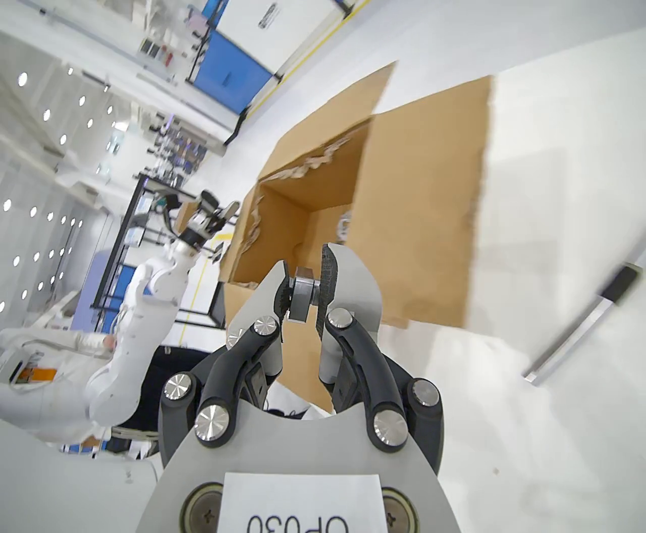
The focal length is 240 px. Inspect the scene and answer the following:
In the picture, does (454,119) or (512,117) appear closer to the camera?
(454,119)

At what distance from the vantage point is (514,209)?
27.8cm

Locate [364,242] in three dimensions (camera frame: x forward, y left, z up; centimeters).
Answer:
(24.5, -5.4, 1.8)

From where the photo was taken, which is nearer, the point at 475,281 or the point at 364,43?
the point at 475,281

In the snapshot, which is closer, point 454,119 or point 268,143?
point 454,119

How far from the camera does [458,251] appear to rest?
179mm

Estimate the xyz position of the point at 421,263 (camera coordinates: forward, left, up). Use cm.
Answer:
(19.8, -9.2, -0.3)

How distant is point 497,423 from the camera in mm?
235

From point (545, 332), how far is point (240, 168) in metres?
4.04

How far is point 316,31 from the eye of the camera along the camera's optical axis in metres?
2.73

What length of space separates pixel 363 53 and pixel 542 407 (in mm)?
2577

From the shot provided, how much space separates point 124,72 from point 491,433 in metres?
5.17

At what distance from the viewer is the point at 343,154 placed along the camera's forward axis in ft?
1.19

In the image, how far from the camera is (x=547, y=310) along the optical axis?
0.23m

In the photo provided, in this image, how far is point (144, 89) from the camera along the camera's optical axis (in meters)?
3.63

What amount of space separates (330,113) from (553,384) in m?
0.45

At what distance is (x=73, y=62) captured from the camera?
9.776 ft

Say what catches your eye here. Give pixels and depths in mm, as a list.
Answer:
- box (419,202): 212 mm
